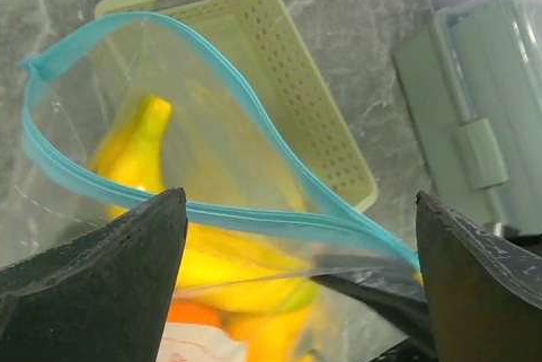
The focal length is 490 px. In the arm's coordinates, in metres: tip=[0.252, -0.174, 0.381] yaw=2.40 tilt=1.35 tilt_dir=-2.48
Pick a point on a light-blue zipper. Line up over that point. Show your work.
Light-blue zipper: at (343, 228)
Where the gripper would land: (59, 294)
Gap right in the picture ≈ 0.034 m
Gap up in the picture ≈ 0.001 m
Picture right, in the arm's axes = (cos(yaw), sin(yaw)) = (cos(2.40), sin(2.40)) = (-0.737, 0.675)
Picture up, in the arm's axes = (-sin(yaw), cos(yaw)) = (-0.675, -0.737)
Move = gap right × picture right + gap up × picture up = 0.034 × (-0.737, 0.675) + 0.001 × (-0.675, -0.737) = (-0.026, 0.022) m
New position = tip + move = (0.252, -0.174) + (-0.026, 0.022) = (0.226, -0.152) m
Length of the move = √((-0.026)² + 0.022²) = 0.034 m
Lined up to begin with (within 0.02 m)? 0.034 ≥ 0.02, so no
